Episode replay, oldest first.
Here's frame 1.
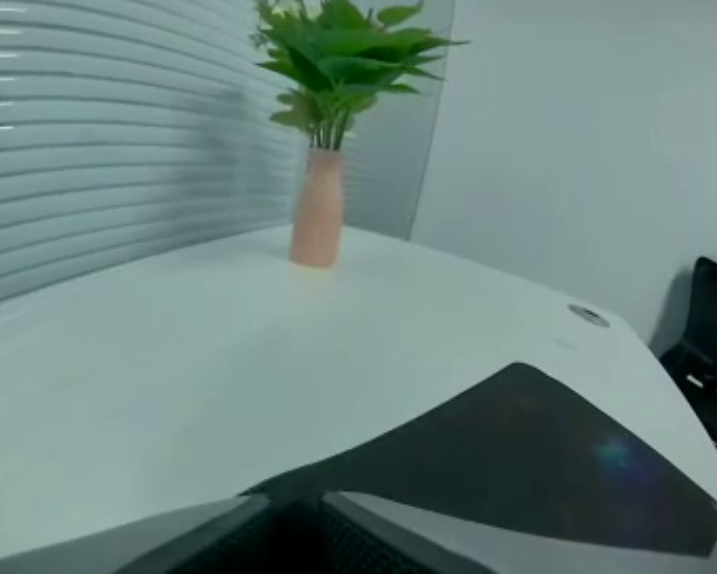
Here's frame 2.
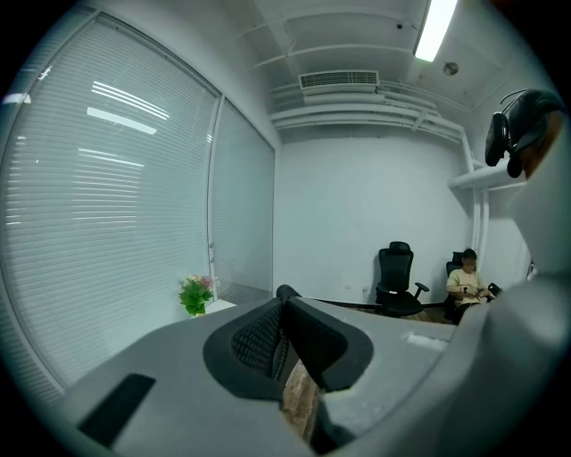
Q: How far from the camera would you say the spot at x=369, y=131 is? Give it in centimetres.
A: 166.7
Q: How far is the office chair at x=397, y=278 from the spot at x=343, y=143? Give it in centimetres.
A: 214.1
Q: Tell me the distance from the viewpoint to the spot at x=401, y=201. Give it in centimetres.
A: 160.3
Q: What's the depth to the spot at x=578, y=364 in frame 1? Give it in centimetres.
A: 29.3
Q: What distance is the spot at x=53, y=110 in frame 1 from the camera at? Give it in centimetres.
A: 19.6
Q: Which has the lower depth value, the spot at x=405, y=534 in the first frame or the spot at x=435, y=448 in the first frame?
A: spot at x=405, y=534 in the first frame
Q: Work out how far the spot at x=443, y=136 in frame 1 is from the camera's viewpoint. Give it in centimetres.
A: 156.8
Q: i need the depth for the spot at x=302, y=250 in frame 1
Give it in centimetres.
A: 36.3
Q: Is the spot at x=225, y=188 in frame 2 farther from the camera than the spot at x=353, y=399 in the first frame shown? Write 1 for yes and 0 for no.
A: 1
